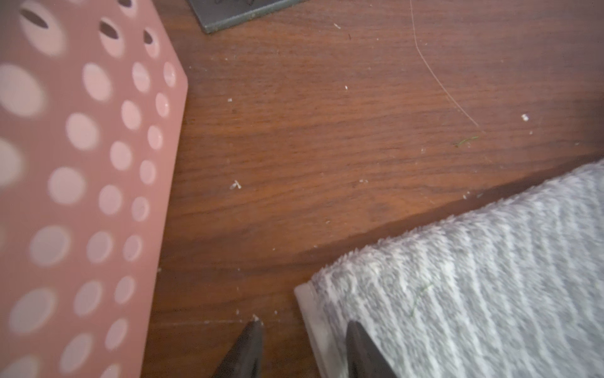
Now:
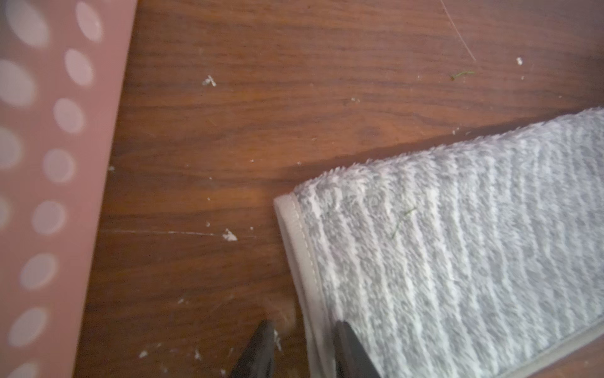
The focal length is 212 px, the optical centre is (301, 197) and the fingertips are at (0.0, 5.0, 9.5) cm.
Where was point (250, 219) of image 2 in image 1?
[274, 304]
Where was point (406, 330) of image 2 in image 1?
out of view
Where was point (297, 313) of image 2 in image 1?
out of view
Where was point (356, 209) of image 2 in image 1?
[372, 290]
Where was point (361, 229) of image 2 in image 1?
[379, 309]
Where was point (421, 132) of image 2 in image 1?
[431, 201]
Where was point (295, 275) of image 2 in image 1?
[317, 359]
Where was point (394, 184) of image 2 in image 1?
[407, 262]
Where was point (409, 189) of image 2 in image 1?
[422, 266]
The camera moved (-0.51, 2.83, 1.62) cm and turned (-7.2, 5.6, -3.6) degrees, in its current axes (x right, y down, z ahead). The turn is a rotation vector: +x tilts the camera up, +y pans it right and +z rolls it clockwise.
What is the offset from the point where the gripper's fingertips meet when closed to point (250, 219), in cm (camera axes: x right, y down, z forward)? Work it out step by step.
Match in image 1: (274, 304)
Lens distortion: small, but non-square pixels can throw off triangulation
Estimated depth: about 10.3 cm
Right of the camera = (x - centre x) * depth / focal length = (250 - 301) * 10.3 / 212 = -2.5 cm
Down from the camera = (y - centre y) * depth / focal length = (219 - 197) * 10.3 / 212 = 1.1 cm
From the fingertips = (right, down, depth) - fingertips = (-2.5, 1.1, 10.3) - (0.0, 5.0, 9.5) = (-2.5, -3.9, 0.8) cm
Would closing now pinch that exact spot? no
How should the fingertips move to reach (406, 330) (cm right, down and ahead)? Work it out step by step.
Match in image 1: out of view, so can't triangulate
Estimated depth: about 10.2 cm
Right of the camera: about 5.1 cm
Down from the camera: about 6.0 cm
From the fingertips = (right, down, depth) - fingertips = (5.1, 6.0, 10.2) - (0.0, 5.0, 9.5) = (5.1, 1.0, 0.7) cm
Would closing now pinch that exact spot? no
